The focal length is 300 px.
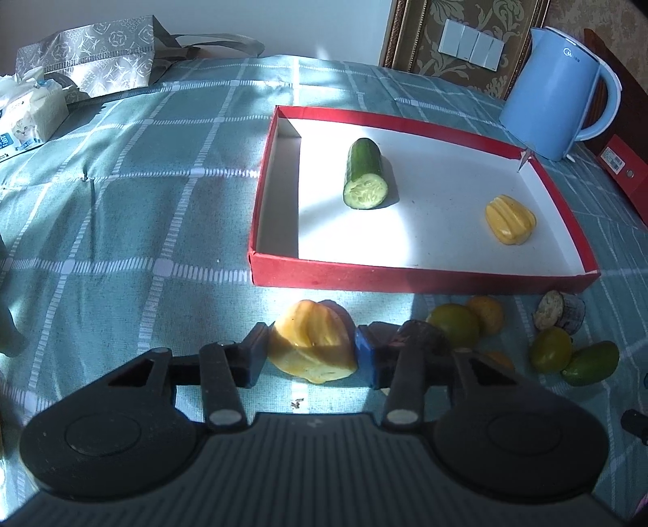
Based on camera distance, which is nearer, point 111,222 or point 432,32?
point 111,222

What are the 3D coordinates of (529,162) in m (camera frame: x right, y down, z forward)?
(0.272, -0.120, 0.297)

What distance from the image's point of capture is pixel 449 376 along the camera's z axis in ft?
0.272

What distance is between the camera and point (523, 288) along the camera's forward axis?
0.192 meters

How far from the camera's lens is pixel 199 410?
130 millimetres

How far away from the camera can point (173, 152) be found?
0.261 m

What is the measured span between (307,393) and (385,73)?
1.829 feet

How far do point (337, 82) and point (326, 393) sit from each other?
1.423ft

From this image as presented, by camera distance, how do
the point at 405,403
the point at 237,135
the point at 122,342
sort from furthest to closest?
the point at 237,135 → the point at 122,342 → the point at 405,403

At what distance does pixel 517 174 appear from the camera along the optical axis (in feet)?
1.025

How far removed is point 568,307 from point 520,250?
0.082 metres

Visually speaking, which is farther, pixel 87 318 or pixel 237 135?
pixel 237 135

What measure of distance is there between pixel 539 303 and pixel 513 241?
61 millimetres

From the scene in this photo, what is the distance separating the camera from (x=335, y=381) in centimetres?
15.6

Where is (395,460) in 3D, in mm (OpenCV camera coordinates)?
(15, 39, 46)

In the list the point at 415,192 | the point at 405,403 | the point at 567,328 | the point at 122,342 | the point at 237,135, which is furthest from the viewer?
the point at 237,135

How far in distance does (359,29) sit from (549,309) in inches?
25.31

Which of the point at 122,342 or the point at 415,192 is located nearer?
the point at 122,342

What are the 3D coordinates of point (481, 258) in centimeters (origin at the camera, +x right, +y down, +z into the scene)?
(13.9, 0.1, 22.3)

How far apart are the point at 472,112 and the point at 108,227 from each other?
0.548 meters

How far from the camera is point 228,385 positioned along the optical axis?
2.89 inches

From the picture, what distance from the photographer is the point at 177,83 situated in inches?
14.20

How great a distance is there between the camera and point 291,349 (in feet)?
0.441
